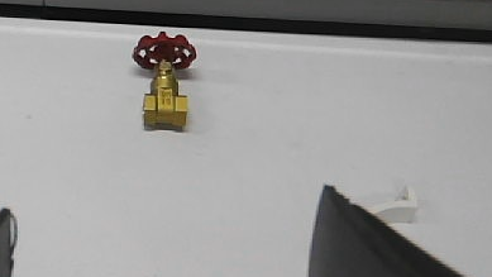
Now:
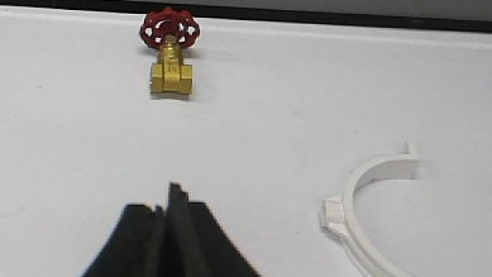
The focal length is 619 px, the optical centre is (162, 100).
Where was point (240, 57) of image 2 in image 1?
[239, 77]
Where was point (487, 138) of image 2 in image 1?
[490, 174]
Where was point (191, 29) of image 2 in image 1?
[187, 52]
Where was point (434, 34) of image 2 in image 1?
[443, 47]
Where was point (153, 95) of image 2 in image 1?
[146, 126]
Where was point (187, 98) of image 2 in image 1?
[181, 129]
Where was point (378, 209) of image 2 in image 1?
hidden
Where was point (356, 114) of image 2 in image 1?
[355, 146]
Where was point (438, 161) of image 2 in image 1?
[437, 202]
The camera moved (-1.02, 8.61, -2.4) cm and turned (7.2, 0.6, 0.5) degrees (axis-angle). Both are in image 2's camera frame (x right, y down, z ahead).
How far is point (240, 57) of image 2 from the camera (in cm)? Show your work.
In image 1: (239, 77)
Lens distortion: small
Without the rotation = (239, 77) rotated by (-7.2, -0.6, -0.5) degrees = (233, 154)
Shift in y = 154 − 57 = 97 px
Pixels from centre = 154 − 100 = 54 px
Depth = (focal length × move down − pixels from centre × move ahead) / shift = (619 × 8.61 − 54 × (-2.4)) / 97 = (5329.59 − (-129.6)) / 97 = 5459.19 / 97 = 56.3 cm
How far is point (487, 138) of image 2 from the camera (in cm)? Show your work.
In image 1: (490, 174)
Lens distortion: small
Without the rotation = (490, 174) rotated by (-7.2, -0.6, -0.5) degrees = (490, 251)
Shift in y = 251 − 138 = 113 px
Pixels from centre = 251 − 100 = 151 px
Depth = (focal length × move down − pixels from centre × move ahead) / shift = (619 × 8.61 − 151 × (-2.4)) / 113 = (5329.59 − (-362.4)) / 113 = 5691.99 / 113 = 50.4 cm
